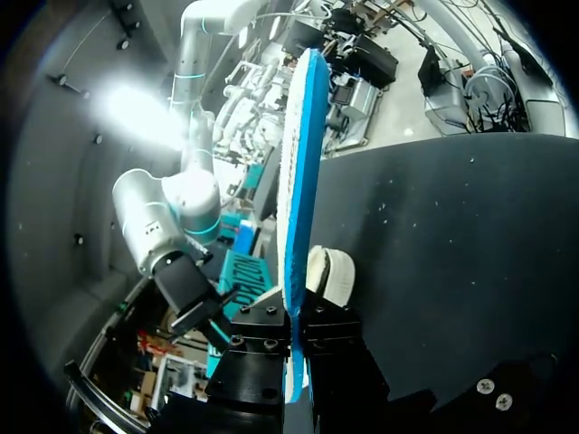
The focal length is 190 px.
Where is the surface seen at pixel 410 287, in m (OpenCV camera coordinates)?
(0.119, 0.068, 0.164)

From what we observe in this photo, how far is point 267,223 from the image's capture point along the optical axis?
147.4 centimetres

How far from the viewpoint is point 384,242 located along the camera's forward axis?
0.223m

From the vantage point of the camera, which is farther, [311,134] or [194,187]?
[194,187]

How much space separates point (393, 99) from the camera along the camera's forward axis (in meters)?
1.367

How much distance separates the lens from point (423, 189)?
183mm

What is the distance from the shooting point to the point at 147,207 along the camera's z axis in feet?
0.729

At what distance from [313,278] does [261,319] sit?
18.3 cm

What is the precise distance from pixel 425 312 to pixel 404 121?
1.585 m

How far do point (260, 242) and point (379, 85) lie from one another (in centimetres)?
204.2

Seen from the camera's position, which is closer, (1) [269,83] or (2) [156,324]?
(1) [269,83]

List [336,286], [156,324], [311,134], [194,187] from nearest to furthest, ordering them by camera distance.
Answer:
[311,134], [336,286], [194,187], [156,324]

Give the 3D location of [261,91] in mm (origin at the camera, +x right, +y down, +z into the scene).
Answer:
(-322, -1233, 1472)

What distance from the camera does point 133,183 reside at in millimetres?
228

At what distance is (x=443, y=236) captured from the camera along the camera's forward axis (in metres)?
0.145

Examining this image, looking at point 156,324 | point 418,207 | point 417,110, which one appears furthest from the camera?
point 156,324

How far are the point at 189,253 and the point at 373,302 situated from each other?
0.266 m

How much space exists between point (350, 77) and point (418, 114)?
1004 mm

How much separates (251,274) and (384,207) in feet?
1.568

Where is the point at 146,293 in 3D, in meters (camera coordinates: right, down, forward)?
(-3.348, 1.587, 3.100)

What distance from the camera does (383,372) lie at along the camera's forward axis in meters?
0.142

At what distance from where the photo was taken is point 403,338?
0.144m

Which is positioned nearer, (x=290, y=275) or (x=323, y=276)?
(x=290, y=275)
